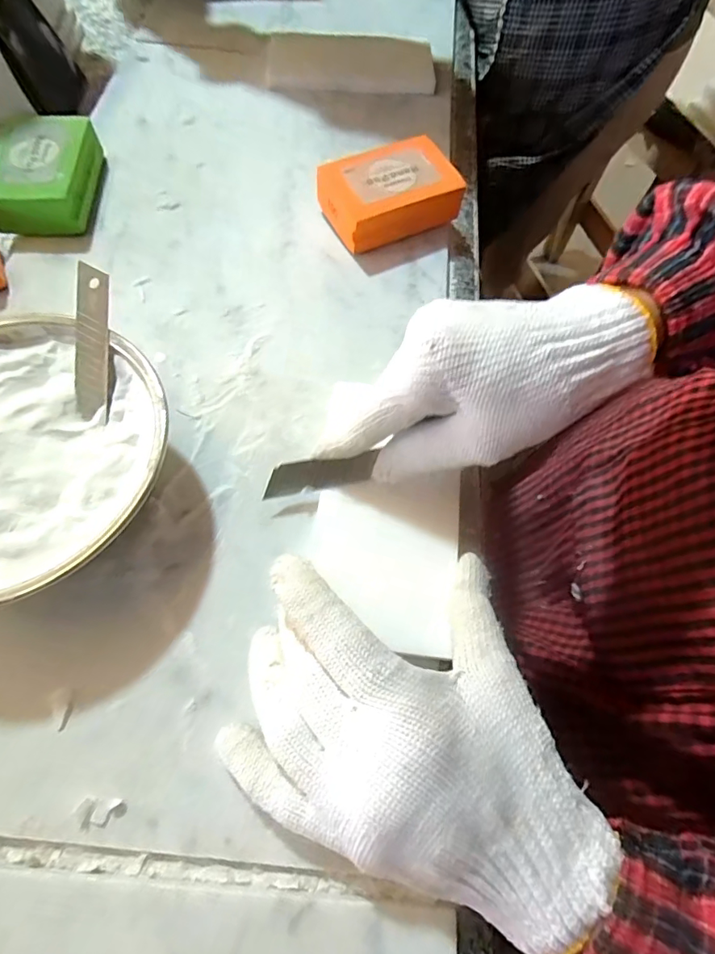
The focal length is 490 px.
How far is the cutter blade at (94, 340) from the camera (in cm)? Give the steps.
Opposite edges: (91, 265), (91, 420)
True size ≈ 7.9 cm
Size in the image = 420 - 265 = 155 px
Distance from the camera = focal length * true size / size in the image = 490 * 7.9 / 155 = 25.0 cm
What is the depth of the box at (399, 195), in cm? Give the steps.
Opposite edges: (323, 216), (457, 169)
True size ≈ 10.4 cm
Size in the image = sqrt((457 - 323)^2 + (216 - 169)^2) = 142 px
Distance from the camera = focal length * true size / size in the image = 490 * 10.4 / 142 = 35.9 cm
